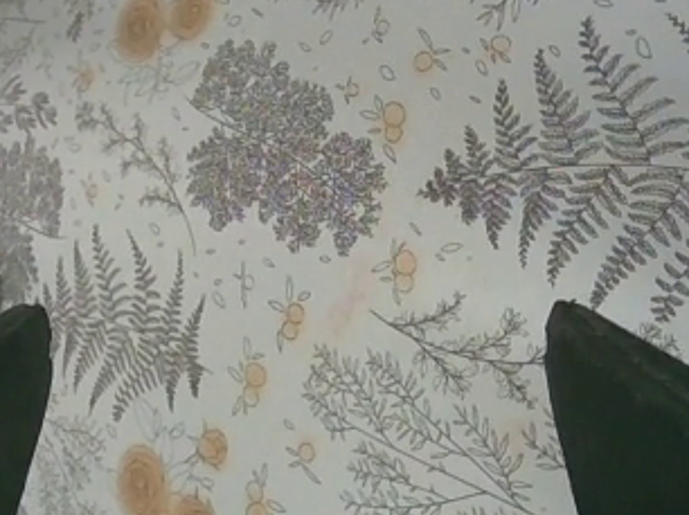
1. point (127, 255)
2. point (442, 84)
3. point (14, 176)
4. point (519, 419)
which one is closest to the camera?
point (519, 419)

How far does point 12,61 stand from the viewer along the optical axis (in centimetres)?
54.0

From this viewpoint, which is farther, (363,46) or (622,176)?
(363,46)

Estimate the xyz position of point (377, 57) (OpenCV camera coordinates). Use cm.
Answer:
(1.3, -8.3, 36.2)

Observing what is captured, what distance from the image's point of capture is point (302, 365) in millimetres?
381

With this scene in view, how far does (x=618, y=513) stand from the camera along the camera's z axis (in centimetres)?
11.9

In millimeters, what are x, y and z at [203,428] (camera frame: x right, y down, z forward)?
(-66, 80, 417)

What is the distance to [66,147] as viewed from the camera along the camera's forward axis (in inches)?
19.63

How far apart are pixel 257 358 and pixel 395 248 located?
8.9 cm

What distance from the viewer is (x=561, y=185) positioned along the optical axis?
31.0 centimetres

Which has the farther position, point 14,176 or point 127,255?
point 14,176

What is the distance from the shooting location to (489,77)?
1.080 feet

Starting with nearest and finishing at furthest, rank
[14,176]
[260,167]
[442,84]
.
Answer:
[442,84], [260,167], [14,176]

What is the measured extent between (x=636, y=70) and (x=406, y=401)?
148 millimetres

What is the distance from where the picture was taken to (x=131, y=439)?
1.479ft

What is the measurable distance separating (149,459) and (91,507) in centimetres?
5.7

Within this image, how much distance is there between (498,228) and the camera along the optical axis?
324 mm

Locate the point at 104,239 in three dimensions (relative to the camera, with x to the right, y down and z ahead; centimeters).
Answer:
(-12.9, -1.0, 47.2)

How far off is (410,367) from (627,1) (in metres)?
0.15

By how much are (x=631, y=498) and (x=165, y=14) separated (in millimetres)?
391

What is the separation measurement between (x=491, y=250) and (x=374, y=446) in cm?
9.3

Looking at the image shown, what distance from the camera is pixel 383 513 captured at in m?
0.35

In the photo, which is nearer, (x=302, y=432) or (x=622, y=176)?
(x=622, y=176)
